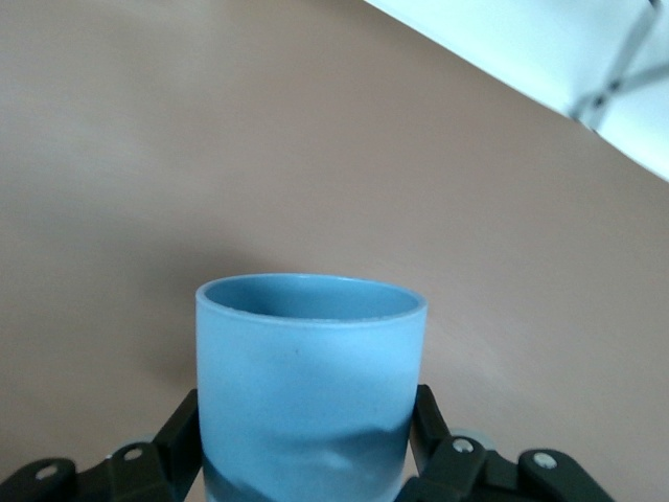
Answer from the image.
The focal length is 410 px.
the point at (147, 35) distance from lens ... 34 cm
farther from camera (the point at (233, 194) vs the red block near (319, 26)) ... not visible
